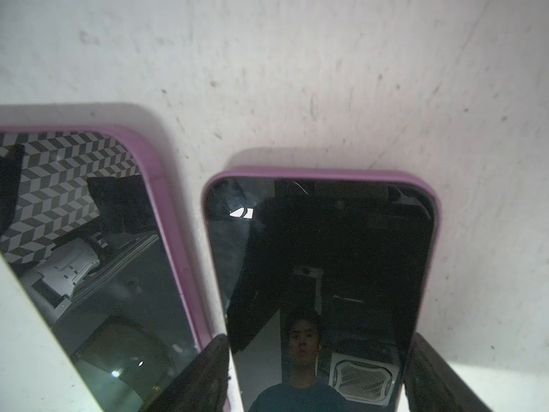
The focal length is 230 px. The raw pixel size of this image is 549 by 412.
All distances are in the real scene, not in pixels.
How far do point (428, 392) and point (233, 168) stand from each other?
90 mm

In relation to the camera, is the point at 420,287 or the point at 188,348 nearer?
the point at 420,287

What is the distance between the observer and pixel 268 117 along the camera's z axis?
6.9 centimetres

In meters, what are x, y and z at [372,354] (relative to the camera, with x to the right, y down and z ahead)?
(0.037, 0.052, 0.080)

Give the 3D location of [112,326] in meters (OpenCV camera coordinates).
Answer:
(-0.069, 0.049, 0.111)

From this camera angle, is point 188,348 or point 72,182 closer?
point 72,182

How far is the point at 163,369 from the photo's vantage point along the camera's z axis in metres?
0.116

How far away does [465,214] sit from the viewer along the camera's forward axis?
0.064 meters

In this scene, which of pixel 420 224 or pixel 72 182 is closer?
pixel 420 224

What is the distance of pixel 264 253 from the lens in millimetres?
78

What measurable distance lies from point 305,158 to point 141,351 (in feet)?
0.368

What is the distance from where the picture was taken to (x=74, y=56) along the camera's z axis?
3.02 inches

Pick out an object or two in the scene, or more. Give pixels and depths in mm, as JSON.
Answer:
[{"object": "purple-cased phone", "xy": [319, 249], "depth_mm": 72}]

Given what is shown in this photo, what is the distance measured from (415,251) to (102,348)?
14.2cm

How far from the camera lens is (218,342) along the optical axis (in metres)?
0.085

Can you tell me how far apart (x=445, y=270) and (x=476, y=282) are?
12mm

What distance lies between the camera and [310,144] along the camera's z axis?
6.8cm

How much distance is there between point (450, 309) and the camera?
77 millimetres
